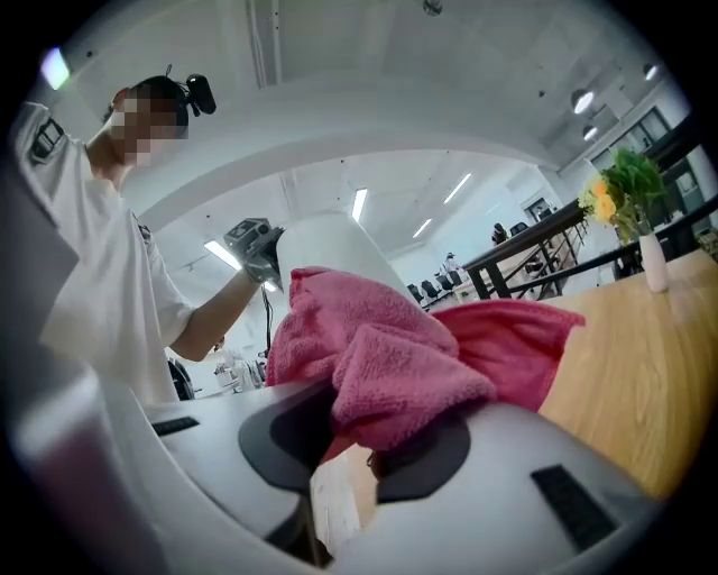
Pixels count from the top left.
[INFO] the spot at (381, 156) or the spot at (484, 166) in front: the spot at (381, 156)
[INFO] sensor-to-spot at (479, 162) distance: 3.32 meters
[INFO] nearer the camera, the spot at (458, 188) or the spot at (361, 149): the spot at (361, 149)
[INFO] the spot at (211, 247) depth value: 2.06 meters
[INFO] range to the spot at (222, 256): 2.36 meters
